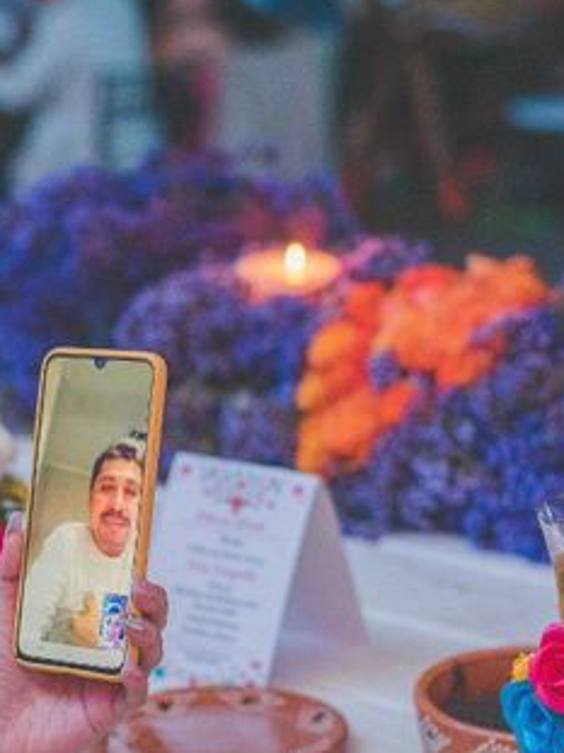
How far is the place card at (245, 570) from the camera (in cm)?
198.2
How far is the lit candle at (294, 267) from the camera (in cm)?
260.9
